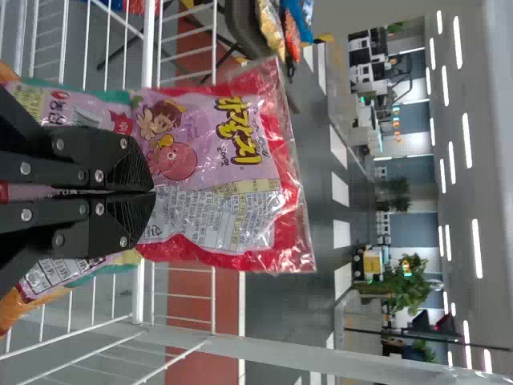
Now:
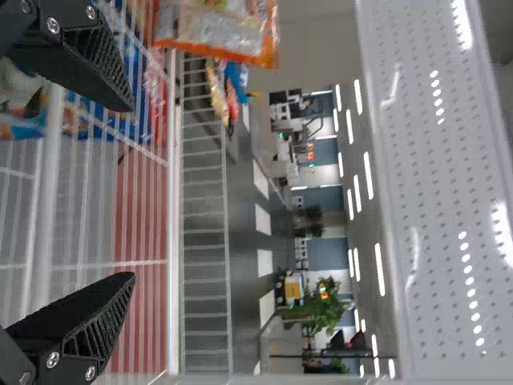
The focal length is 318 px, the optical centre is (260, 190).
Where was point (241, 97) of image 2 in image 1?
[304, 33]
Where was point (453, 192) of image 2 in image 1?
out of view
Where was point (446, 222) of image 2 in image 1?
out of view
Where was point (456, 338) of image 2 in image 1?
out of view
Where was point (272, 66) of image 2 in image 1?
out of view
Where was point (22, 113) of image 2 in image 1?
out of view
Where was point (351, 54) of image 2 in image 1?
out of view
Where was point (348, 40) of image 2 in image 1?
out of view
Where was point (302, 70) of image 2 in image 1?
[382, 0]
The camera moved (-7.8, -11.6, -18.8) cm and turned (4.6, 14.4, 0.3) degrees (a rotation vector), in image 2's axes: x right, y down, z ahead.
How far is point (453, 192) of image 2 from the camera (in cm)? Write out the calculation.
Same point in image 1: out of view, so can't triangulate
Estimated depth ~ 46.0 cm
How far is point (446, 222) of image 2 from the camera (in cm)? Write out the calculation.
Same point in image 1: out of view, so can't triangulate
Estimated depth ~ 45.4 cm
